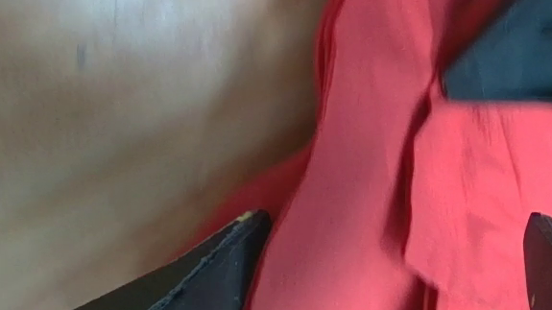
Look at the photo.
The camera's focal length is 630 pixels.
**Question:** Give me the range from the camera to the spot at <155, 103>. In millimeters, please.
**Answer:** The depth is 142 mm.

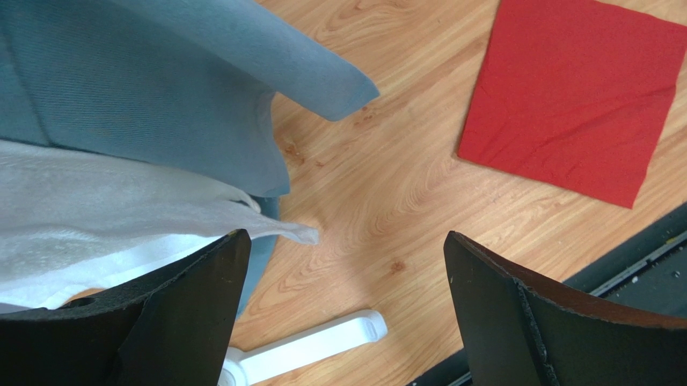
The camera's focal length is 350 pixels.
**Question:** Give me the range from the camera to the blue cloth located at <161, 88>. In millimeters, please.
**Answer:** The depth is 135 mm.

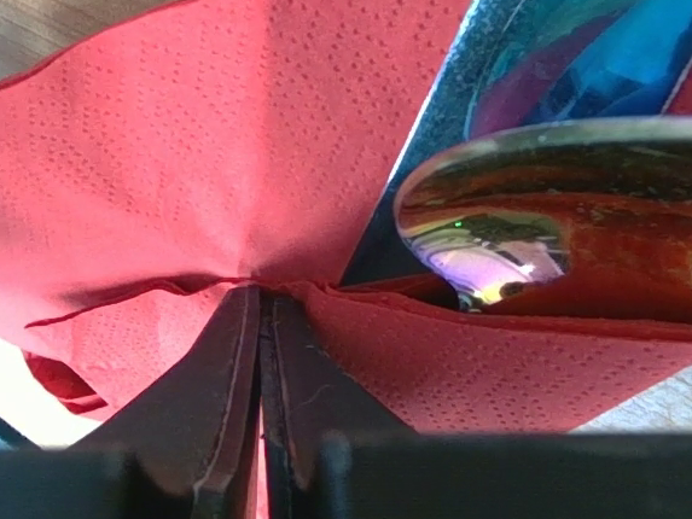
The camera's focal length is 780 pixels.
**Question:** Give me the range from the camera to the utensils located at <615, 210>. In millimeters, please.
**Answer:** The depth is 89 mm.

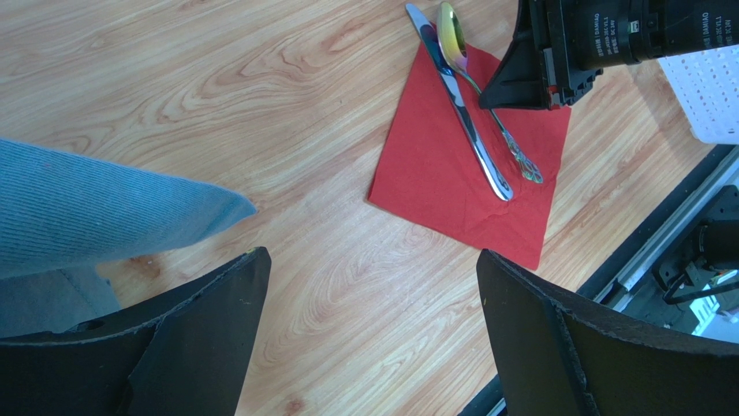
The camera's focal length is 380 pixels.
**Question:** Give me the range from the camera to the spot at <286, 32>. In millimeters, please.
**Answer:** The depth is 336 mm.

